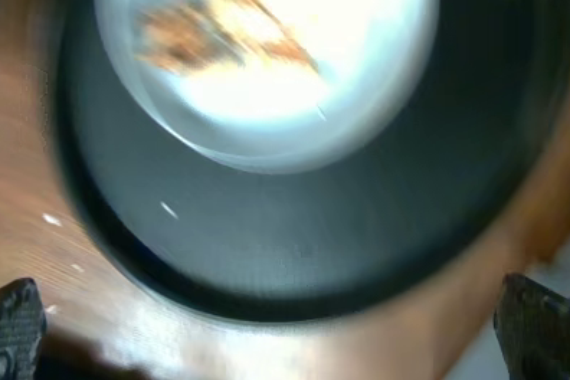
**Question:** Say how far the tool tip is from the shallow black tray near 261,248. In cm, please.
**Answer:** 24.5

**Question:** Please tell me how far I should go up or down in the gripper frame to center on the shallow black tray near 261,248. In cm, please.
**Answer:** 14.7 down

